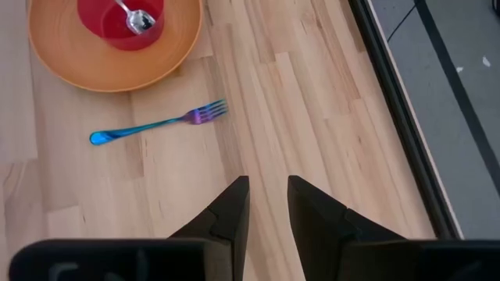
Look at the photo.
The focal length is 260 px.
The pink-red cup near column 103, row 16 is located 43.0 cm from the end effector's fingertips.
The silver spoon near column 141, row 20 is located 37.7 cm from the end effector's fingertips.
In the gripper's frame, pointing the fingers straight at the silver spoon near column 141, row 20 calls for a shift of 17.1 cm left and 9.5 cm up.
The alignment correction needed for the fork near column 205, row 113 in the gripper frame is 7.3 cm left and 3.6 cm down.
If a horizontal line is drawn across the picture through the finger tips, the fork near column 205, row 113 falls above it.
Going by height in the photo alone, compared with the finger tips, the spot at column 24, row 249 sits lower.
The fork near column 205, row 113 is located 28.4 cm from the end effector's fingertips.
